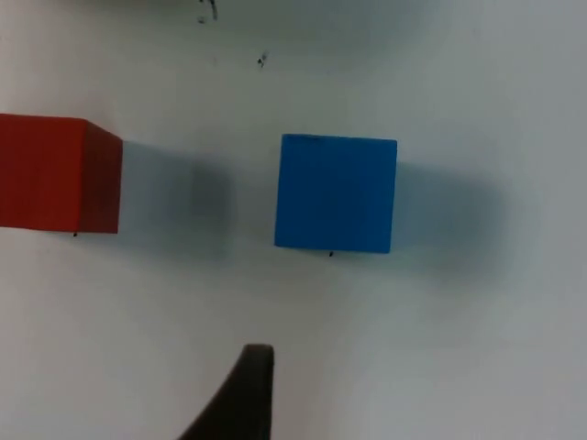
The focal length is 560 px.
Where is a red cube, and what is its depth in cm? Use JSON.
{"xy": [55, 175], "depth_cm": 24.2}
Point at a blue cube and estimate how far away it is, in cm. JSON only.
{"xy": [337, 192], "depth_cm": 23.9}
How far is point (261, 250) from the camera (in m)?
0.29
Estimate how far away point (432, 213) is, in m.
0.29
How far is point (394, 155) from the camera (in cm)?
23.9
